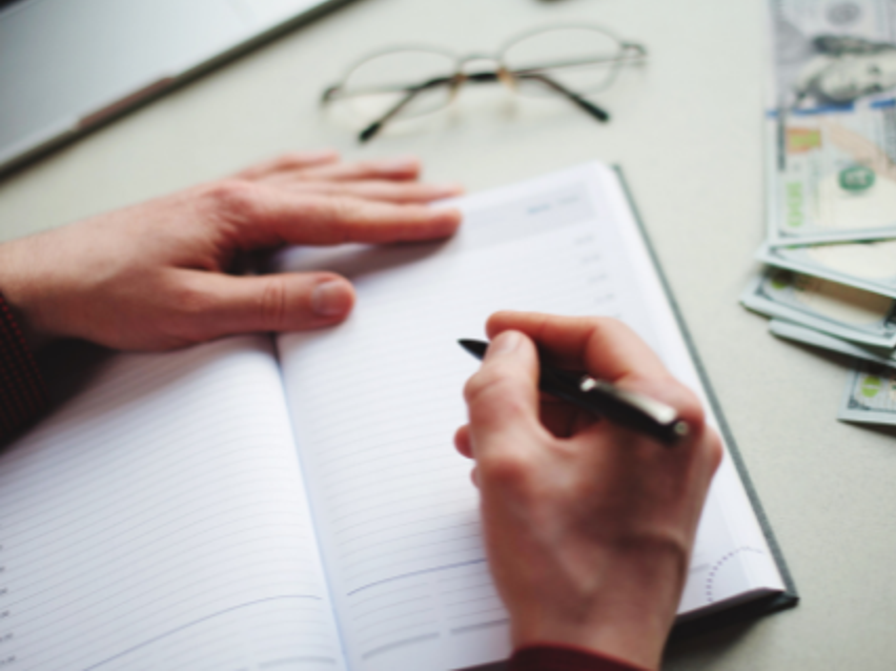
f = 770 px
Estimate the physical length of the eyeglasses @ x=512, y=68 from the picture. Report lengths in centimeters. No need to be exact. ~15 cm
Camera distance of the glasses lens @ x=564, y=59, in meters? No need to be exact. ~0.36 m
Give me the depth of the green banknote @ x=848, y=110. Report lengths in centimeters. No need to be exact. ~32 cm
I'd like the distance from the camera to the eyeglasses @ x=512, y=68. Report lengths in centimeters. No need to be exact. ~37 cm
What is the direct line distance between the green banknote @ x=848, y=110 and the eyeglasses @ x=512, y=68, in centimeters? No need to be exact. ~15 cm
